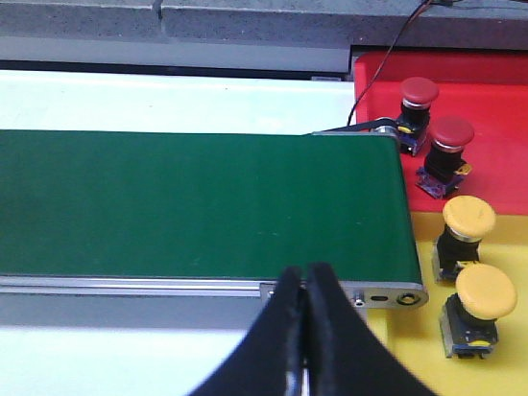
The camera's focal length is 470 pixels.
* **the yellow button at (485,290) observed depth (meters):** 0.30
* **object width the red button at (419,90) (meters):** 0.04
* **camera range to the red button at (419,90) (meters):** 0.46
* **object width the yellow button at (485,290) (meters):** 0.04
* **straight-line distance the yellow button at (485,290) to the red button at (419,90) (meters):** 0.22
